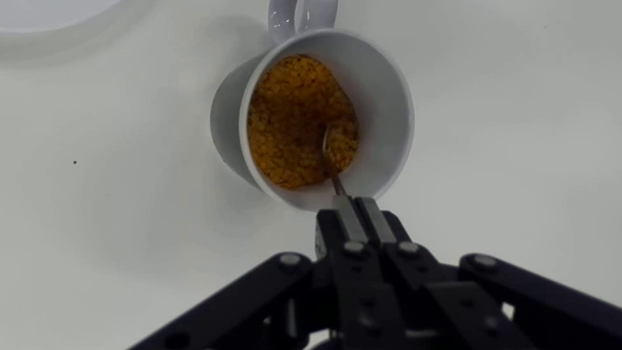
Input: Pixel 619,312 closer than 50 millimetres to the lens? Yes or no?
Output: no
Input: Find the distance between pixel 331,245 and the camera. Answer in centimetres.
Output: 13.1 centimetres
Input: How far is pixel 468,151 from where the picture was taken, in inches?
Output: 14.3 inches
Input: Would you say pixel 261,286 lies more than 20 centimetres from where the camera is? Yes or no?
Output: no
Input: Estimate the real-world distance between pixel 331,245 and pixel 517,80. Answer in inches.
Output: 11.8 inches
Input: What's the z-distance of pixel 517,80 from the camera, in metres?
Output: 0.369 metres
